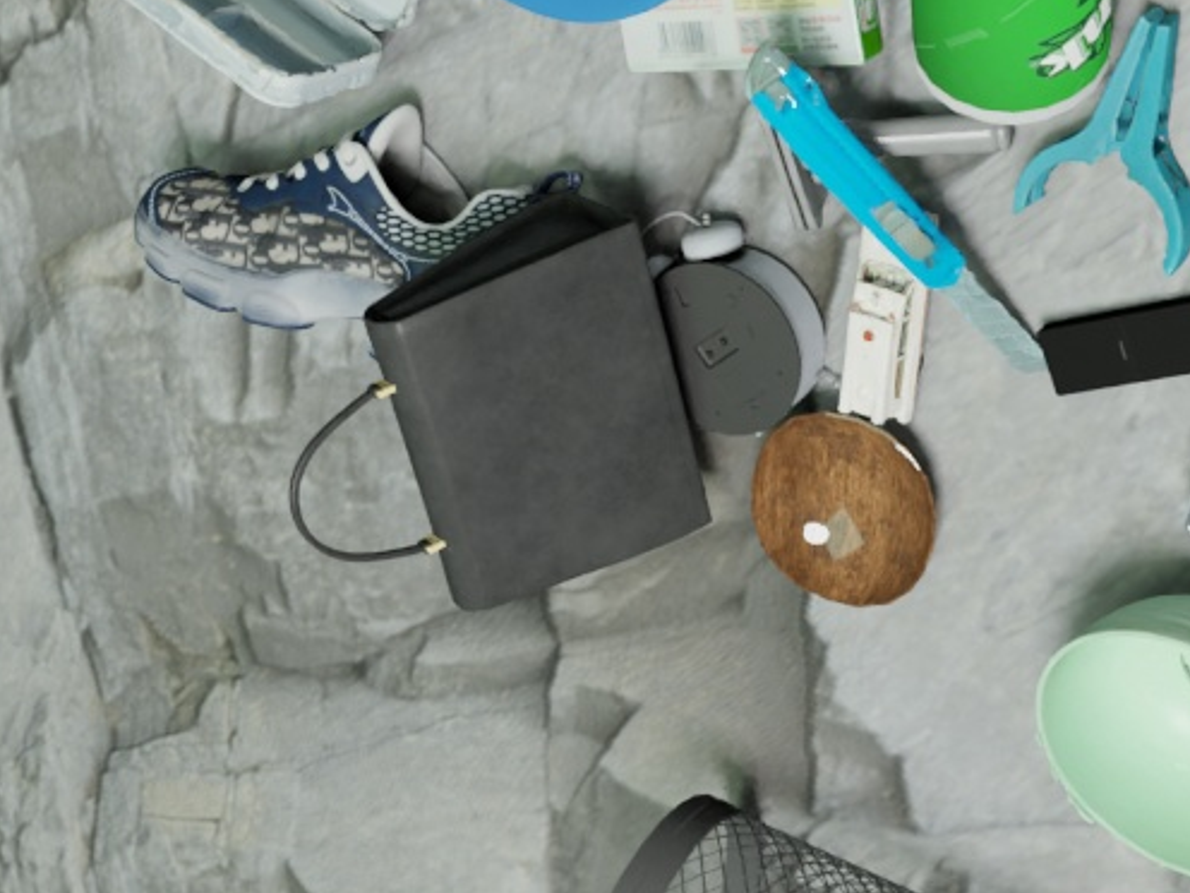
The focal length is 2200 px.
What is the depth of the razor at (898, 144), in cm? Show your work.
Opposite edges: (798, 218), (1017, 130)
True span across the view ≈ 11.1 cm
Apparent span = √((1017 − 798)² + (218 − 130)²) = 236 px
Depth = focal length × true span / apparent span = 2200 × 11.1 / 236 = 103.5 cm
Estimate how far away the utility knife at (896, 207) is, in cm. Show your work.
Opposite edges: (756, 52), (1032, 371)
True span across the view ≈ 19.7 cm
Apparent span = √((1032 − 756)² + (371 − 52)²) = 422 px
Depth = focal length × true span / apparent span = 2200 × 19.7 / 422 = 102.7 cm
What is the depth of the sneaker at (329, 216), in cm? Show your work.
Opposite edges: (179, 289), (579, 173)
True span across the view ≈ 22.6 cm
Apparent span = √((579 − 179)² + (289 − 173)²) = 416 px
Depth = focal length × true span / apparent span = 2200 × 22.6 / 416 = 119.5 cm
